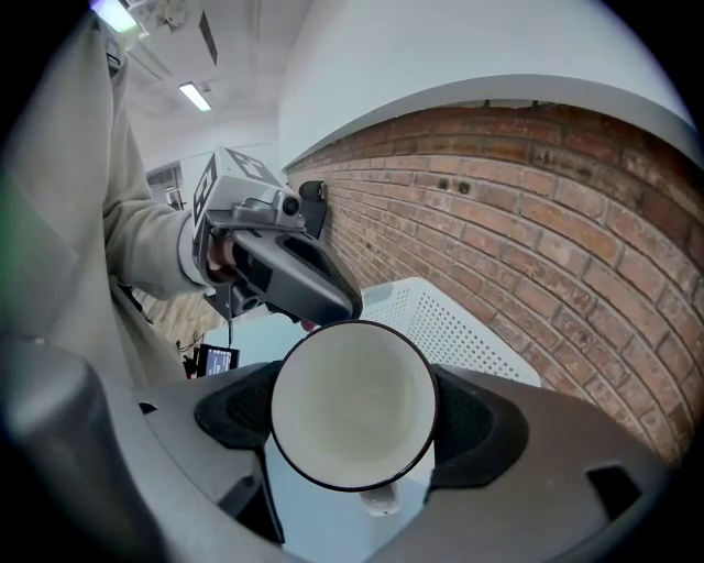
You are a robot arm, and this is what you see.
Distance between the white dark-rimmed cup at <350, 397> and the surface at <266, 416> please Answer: about 4.1 cm
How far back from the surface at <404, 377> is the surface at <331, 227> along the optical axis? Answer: about 134.1 cm
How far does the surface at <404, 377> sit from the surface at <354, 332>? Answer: about 2.9 cm
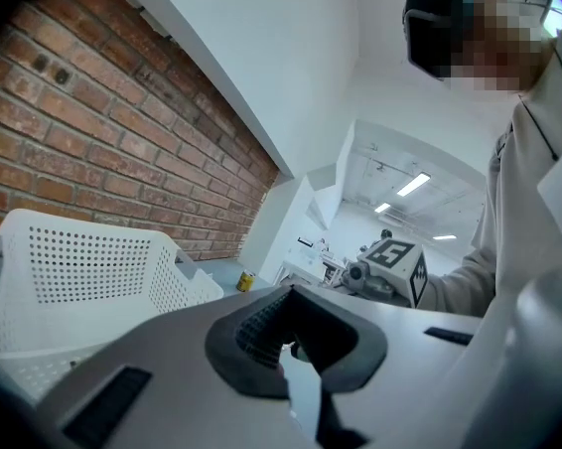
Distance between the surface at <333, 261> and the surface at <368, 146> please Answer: about 257.1 cm
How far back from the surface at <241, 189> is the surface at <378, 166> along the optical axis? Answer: about 210.0 cm
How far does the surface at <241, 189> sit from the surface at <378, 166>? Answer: about 343.7 cm
